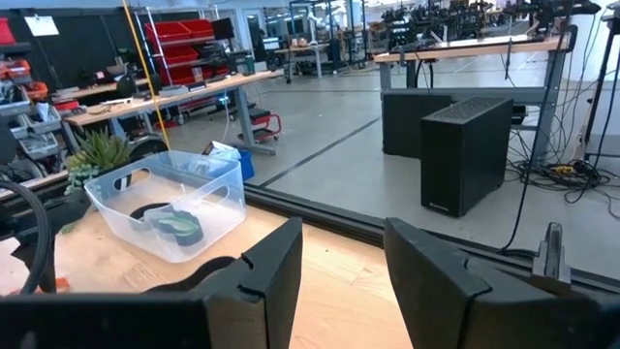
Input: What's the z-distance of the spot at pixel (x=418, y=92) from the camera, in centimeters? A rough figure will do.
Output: 232
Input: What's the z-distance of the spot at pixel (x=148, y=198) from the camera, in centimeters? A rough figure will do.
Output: 51
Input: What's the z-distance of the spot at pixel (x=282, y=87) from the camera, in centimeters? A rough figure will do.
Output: 549
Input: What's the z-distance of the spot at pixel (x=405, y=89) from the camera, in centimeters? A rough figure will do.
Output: 243
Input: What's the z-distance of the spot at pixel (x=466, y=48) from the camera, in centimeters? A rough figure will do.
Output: 190
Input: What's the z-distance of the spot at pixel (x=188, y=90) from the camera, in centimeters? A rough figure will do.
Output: 249
